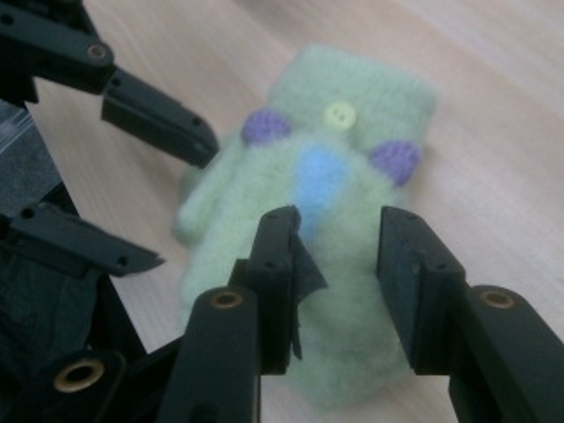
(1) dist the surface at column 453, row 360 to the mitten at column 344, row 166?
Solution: Approx. 0.065 m
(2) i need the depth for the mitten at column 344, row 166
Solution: Approx. 0.118 m
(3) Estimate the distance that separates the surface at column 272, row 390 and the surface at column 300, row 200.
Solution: Approx. 0.080 m
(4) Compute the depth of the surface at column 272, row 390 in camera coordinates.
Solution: Approx. 0.148 m
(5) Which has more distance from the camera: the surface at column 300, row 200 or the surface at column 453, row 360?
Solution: The surface at column 300, row 200
